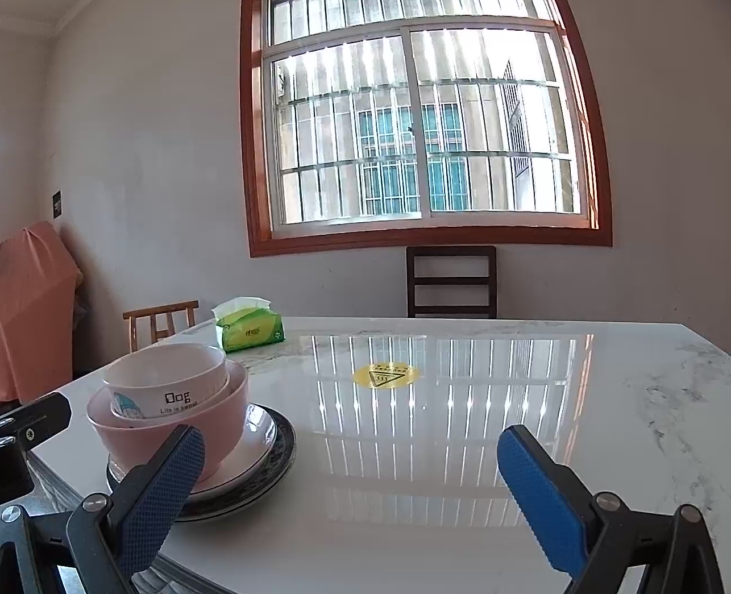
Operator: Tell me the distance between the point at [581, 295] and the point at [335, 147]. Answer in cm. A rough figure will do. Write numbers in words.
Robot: One hundred twenty-six centimetres
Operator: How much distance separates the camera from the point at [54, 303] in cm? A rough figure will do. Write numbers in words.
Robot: One hundred fifty-four centimetres
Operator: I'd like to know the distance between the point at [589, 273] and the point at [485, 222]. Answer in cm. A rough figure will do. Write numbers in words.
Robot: Forty-seven centimetres
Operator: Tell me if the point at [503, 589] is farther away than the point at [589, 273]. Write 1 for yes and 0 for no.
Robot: 0
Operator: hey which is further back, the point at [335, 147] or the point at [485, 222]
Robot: The point at [335, 147]
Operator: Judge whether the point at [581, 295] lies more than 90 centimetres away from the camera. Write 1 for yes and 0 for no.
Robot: 1
